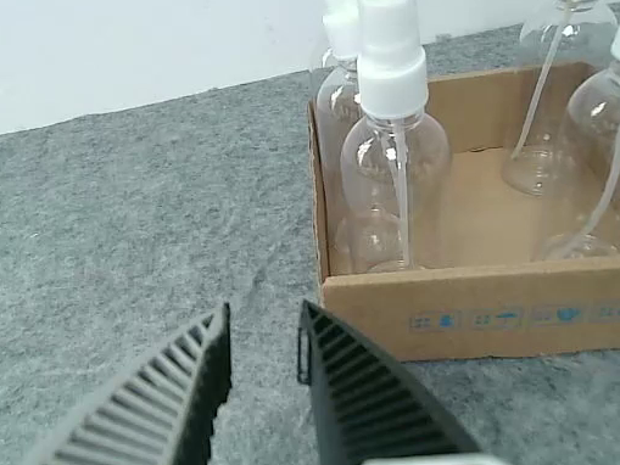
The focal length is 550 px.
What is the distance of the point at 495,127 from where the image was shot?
0.352 metres

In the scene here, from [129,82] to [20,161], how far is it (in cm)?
11.7

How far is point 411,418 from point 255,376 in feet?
0.584

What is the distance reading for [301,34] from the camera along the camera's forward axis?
0.480 m

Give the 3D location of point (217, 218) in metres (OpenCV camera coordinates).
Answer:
(-0.062, -0.009, 0.364)

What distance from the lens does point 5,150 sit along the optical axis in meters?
0.450

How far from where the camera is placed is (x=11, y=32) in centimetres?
43.2

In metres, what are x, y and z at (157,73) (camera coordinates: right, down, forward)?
(-0.137, -0.143, 0.488)

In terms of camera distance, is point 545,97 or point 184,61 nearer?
point 545,97

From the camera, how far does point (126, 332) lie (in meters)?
0.304

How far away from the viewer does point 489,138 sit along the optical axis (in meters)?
0.359

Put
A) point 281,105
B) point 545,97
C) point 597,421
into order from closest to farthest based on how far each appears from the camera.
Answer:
point 597,421, point 545,97, point 281,105

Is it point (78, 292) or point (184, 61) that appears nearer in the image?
point (78, 292)

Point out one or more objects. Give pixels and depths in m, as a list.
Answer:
- pale wall (83, 13): 0.434 m

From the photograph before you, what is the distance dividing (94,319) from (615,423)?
0.868 feet

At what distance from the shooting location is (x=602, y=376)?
24.7 centimetres

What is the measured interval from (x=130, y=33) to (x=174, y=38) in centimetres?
3.6

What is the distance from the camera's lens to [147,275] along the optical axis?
334 mm
